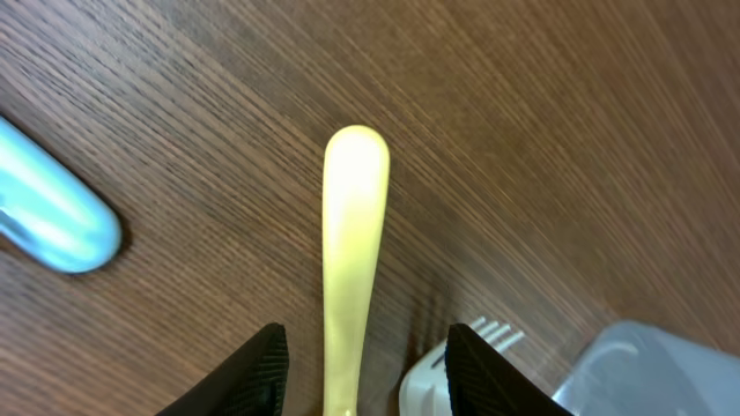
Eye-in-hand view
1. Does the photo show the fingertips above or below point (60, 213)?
below
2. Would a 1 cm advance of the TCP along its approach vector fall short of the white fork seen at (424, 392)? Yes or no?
yes
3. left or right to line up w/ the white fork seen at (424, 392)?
right
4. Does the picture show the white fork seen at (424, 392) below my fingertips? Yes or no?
yes
